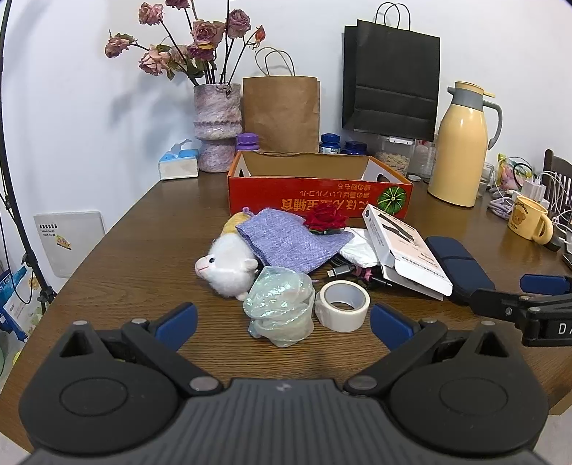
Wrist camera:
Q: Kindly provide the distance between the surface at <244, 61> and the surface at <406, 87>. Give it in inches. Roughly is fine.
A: 18 inches.
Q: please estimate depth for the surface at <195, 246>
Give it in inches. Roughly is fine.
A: 14 inches.
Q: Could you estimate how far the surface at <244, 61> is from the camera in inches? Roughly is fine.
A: 26 inches.
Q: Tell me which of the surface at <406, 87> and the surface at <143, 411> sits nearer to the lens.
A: The surface at <143, 411>.
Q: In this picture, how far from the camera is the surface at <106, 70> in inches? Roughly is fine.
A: 24 inches.
